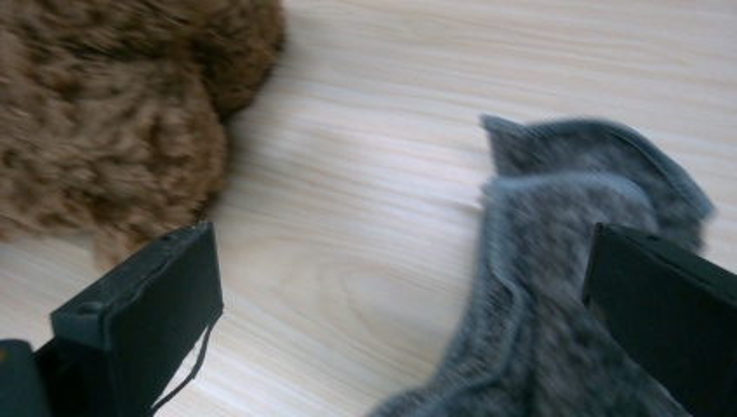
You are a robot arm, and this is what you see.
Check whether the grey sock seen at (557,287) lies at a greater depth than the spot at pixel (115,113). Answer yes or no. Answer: no
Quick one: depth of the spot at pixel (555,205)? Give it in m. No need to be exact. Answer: 0.14 metres
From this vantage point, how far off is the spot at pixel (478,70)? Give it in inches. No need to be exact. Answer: 9 inches
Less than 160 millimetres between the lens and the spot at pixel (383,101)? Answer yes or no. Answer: no
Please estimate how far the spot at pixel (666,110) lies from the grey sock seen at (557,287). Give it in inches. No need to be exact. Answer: 5 inches
